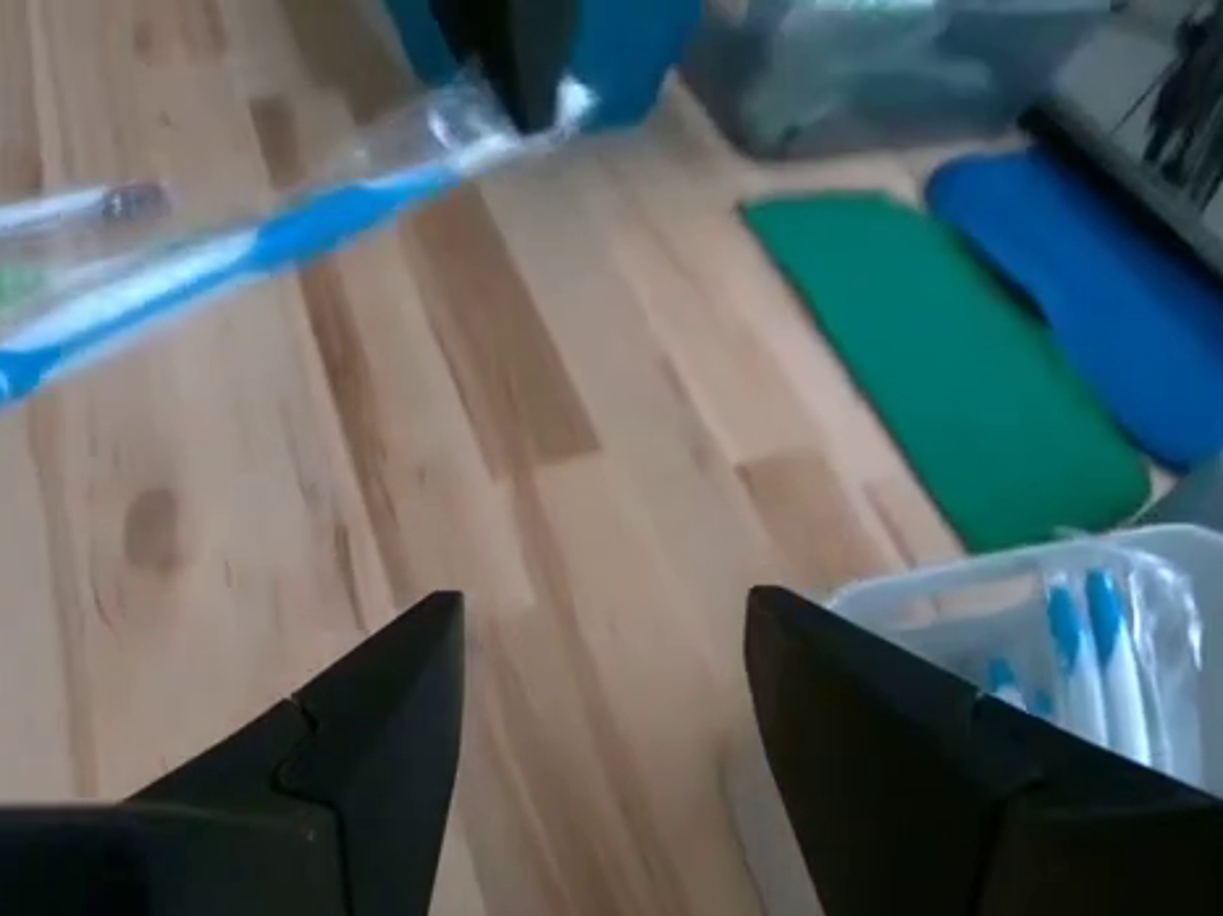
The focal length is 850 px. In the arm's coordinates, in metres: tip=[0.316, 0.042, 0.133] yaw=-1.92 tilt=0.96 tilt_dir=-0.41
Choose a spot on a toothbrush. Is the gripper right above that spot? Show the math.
Toothbrush: pixel (1127, 704)
Spot straight below the gripper: (533, 845)
Gap right in the image: about 0.129 m
Gap up in the image: about 0.017 m
Image right, in the arm's axes = (cos(yaw), sin(yaw)) = (cos(-1.92), sin(-1.92)) = (-0.342, -0.940)
Image up, in the arm's axes = (-sin(yaw), cos(yaw)) = (0.940, -0.342)
Move = gap right * image right + gap up * image up = 0.129 * (-0.342, -0.940) + 0.017 * (0.940, -0.342) = (-0.028, -0.127) m
Goal = tip + move = (0.316, 0.042) + (-0.028, -0.127) = (0.288, -0.085) m
Distance to move = sqrt((-0.028)^2 + (-0.127)^2) = 0.130 m
Lined up (within 0.02 m)? 0.130 >= 0.02, so no
